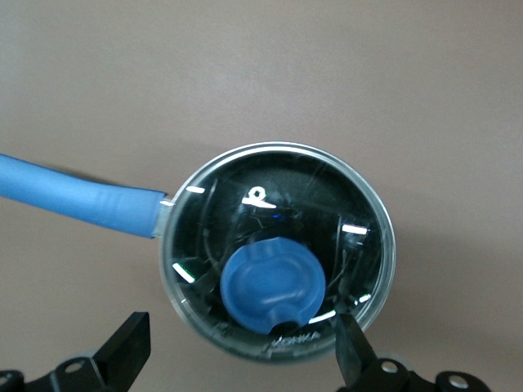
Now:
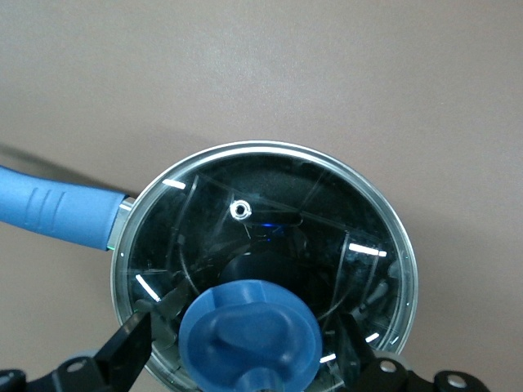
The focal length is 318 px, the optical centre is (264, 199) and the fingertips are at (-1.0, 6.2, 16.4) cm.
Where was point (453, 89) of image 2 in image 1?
[416, 91]
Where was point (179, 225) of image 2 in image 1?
[203, 220]
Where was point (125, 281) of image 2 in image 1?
[169, 266]
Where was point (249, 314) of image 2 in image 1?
[271, 264]
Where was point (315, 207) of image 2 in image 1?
[313, 195]
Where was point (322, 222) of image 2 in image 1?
[319, 208]
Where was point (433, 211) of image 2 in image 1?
[409, 191]
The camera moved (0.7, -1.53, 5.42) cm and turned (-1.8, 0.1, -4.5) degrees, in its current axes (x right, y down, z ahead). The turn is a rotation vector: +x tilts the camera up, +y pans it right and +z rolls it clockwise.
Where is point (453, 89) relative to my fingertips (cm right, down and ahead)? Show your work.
In image 1: (416, 91)
Lens distortion: small
With the camera's turn undone = (416, 91) rotated by (1.8, -0.1, 4.5) degrees = (425, 92)
Disparity in x = 425 - 453 = -28 px
Pixels from centre = 425 - 264 = 161 px
Depth = (focal length · move right - pixels from centre · move ahead) / disparity = (318 · 0.7 - 161 · 5.42) / (-28) = (222.6 - 872.62) / (-28) = -650.02 / (-28) = 23.2 cm
Right of the camera ≈ 14.0 cm
Down from the camera ≈ -8.1 cm
Offset = (right, down, depth) - fingertips = (14.0, -8.1, 23.2) - (-1.0, 6.2, 16.4) = (15.0, -14.3, 6.8) cm
Would closing now pinch that exact spot? no
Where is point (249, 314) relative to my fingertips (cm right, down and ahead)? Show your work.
In image 1: (271, 264)
Lens distortion: small
With the camera's turn undone = (271, 264) rotated by (1.8, -0.1, 4.5) degrees = (266, 254)
Disparity in y = 254 - 314 = -60 px
Pixels from centre = 254 - 199 = 55 px
Depth = (focal length · move down - pixels from centre · move ahead) / disparity = (318 · (-1.53) - 55 · 5.42) / (-60) = (-486.54 - 298.1) / (-60) = -784.64 / (-60) = 13.1 cm
Right of the camera = (x - centre x) · depth / focal length = (249 - 264) · 13.1 / 318 = -0.6 cm
Down from the camera = (y - centre y) · depth / focal length = (314 - 199) · 13.1 / 318 = 4.7 cm
Offset = (right, down, depth) - fingertips = (-0.6, 4.7, 13.1) - (-1.0, 6.2, 16.4) = (0.4, -1.5, -3.3) cm
Would closing now pinch that exact spot? maybe
